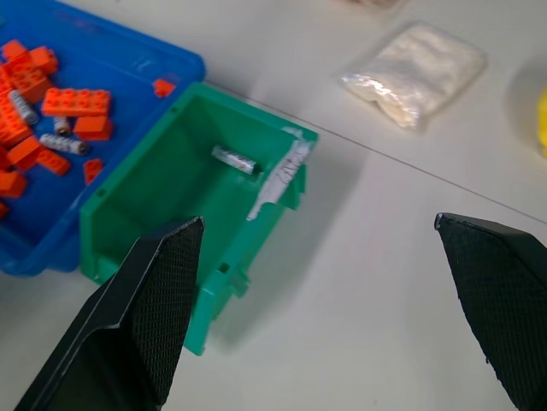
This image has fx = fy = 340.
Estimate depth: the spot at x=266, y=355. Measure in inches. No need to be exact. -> Approx. 10 inches.
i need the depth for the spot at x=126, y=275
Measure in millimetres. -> Approx. 65 millimetres.
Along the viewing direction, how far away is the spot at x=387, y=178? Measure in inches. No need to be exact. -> Approx. 13 inches.
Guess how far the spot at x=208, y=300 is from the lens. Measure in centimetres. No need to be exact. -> Approx. 21 centimetres.
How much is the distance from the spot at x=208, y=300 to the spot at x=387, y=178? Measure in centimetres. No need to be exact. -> Approx. 21 centimetres.
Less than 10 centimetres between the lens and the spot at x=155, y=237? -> Yes.
